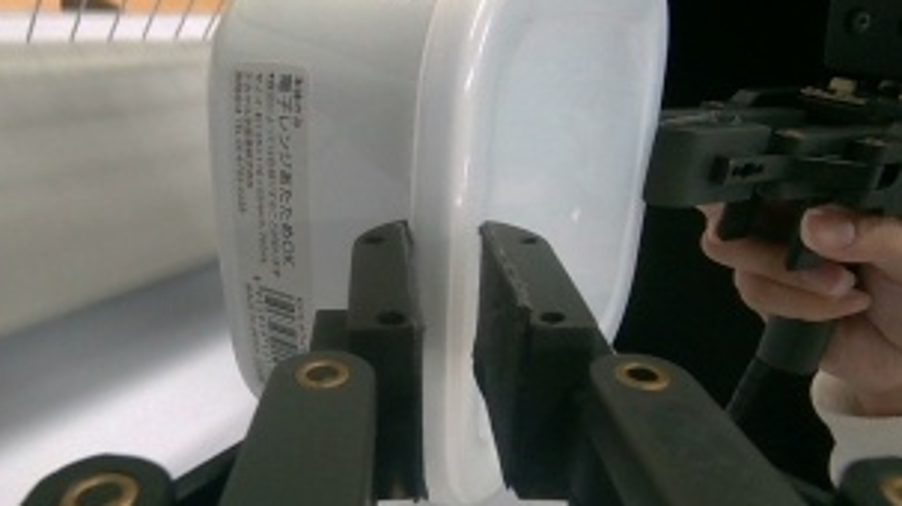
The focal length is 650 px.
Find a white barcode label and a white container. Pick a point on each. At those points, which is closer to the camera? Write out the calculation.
White barcode label: pixel (272, 87), depth ≈ 15.9 cm
White container: pixel (436, 78), depth ≈ 11.8 cm
Comparison: 11.8 < 15.9
Closer to the camera: white container
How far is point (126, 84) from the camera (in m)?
0.383
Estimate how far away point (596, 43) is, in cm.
17.0
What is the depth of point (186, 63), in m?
0.426
